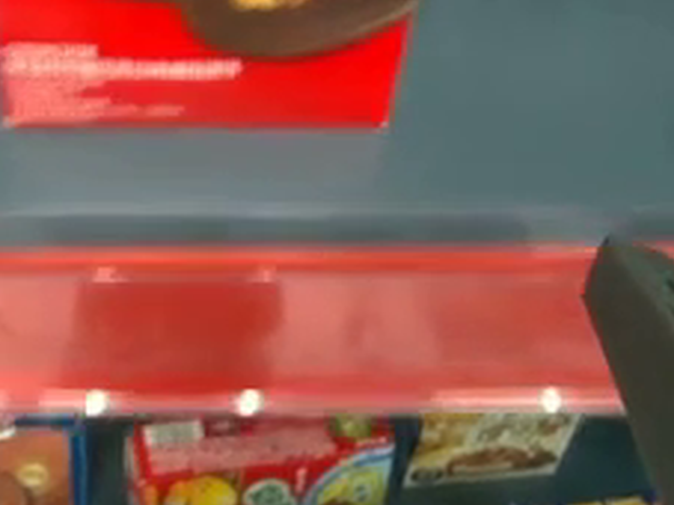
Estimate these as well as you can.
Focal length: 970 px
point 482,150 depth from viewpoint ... 0.25m
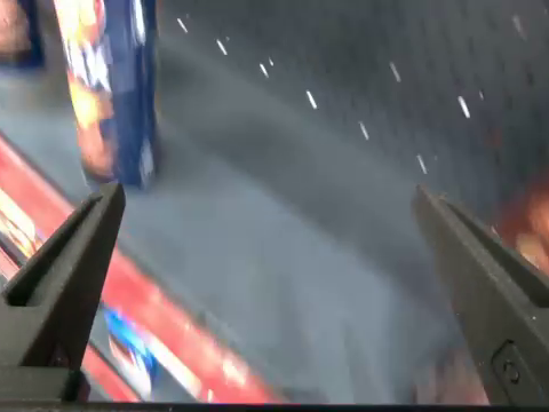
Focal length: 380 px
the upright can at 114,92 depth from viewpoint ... 0.26m
